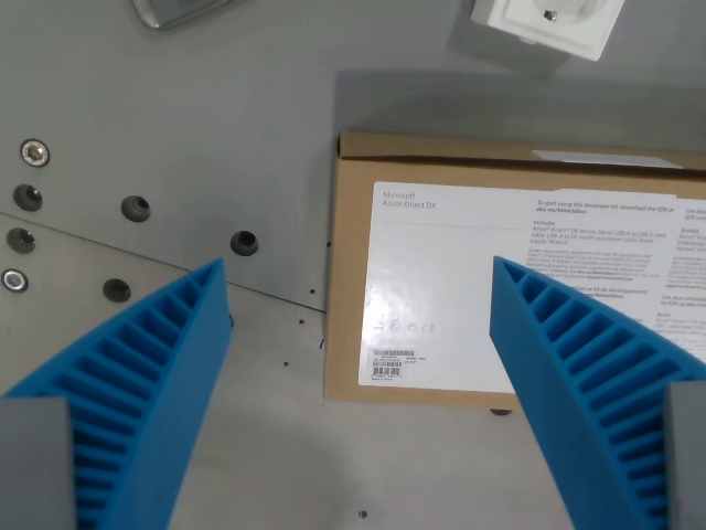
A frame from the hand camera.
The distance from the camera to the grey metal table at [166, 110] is 39.4 cm.
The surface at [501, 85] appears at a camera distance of 39.0 cm.
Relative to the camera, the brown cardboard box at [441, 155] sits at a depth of 34.8 cm.
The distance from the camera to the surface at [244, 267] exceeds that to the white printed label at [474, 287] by 6.2 cm.
